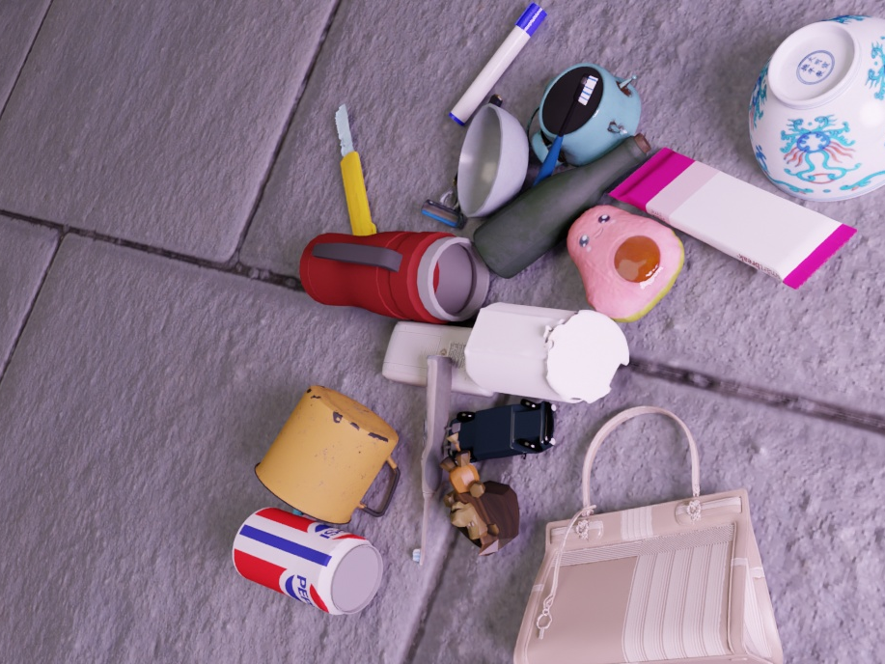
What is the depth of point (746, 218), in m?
0.68
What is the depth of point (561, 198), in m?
0.75
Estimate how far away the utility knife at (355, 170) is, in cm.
99.9
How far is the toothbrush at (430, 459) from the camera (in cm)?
78.5
